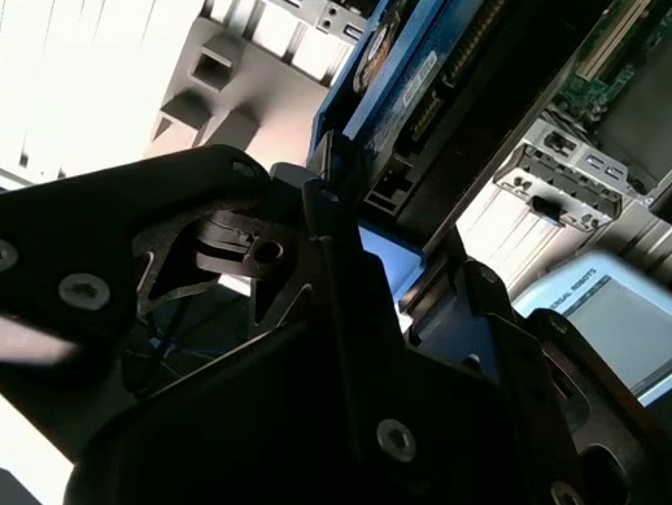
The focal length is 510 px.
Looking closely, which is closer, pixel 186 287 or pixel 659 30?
pixel 186 287

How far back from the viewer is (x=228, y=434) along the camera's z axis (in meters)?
0.066

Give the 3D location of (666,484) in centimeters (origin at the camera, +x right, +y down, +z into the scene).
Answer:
(5.9, 4.2, 9.2)

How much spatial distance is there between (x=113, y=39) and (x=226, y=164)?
0.427 metres

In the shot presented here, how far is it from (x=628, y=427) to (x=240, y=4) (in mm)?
433

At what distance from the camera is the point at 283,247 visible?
11.3cm

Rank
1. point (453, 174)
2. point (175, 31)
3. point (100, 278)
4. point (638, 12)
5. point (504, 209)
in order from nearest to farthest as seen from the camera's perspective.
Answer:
point (100, 278), point (453, 174), point (638, 12), point (175, 31), point (504, 209)

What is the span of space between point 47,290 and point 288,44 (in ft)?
1.385

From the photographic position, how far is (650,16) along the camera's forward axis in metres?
0.391

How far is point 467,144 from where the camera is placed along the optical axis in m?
0.127

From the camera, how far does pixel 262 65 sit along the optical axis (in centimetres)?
45.1

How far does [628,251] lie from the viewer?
534 mm

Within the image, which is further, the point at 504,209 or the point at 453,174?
the point at 504,209

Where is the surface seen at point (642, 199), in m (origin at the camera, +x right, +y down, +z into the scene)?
(0.197, -0.034, 0.322)

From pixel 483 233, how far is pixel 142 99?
1.201ft

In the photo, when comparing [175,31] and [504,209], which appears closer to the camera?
[175,31]

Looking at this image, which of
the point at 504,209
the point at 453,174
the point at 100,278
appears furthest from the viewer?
the point at 504,209

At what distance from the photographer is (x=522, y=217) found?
0.524 metres

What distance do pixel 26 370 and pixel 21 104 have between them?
0.530 m

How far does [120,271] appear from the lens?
2.91 inches

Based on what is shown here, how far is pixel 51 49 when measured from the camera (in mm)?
464

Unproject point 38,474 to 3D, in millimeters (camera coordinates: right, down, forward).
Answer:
(-38, 29, 68)

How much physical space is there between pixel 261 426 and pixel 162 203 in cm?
4.3
